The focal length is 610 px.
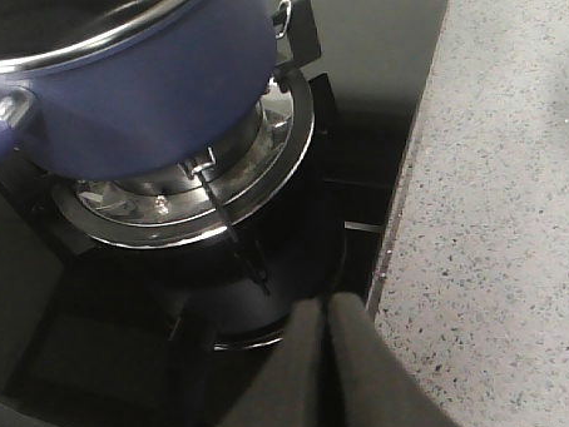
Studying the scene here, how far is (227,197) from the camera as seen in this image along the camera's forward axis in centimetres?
36.3

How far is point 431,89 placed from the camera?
15.58 inches

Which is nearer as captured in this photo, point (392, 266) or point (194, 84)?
point (194, 84)

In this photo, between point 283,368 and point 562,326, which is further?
point 562,326

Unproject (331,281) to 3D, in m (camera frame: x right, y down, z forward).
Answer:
(0.025, 0.036, 0.328)

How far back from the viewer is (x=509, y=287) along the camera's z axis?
30.6 centimetres

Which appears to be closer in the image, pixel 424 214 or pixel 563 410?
pixel 563 410

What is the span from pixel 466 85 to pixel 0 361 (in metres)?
0.318

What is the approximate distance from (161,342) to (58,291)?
0.257 feet

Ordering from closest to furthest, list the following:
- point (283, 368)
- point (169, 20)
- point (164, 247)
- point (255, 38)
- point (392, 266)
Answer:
point (283, 368)
point (169, 20)
point (255, 38)
point (392, 266)
point (164, 247)

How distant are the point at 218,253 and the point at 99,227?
77mm

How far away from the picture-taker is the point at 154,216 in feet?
1.213

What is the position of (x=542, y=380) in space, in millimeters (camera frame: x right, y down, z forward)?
(117, 76, 278)

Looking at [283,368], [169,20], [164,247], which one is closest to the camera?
[283,368]

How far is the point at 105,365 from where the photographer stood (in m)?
0.331

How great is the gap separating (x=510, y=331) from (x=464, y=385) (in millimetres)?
35

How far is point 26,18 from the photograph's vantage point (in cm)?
26.4

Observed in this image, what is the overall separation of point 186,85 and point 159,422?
0.525 feet

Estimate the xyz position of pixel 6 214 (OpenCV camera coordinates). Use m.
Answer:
(-0.179, 0.000, 0.416)

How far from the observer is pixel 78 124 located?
285 mm

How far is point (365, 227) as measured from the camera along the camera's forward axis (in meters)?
0.341

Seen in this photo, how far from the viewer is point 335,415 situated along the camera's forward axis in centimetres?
9.8

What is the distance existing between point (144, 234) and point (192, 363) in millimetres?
86
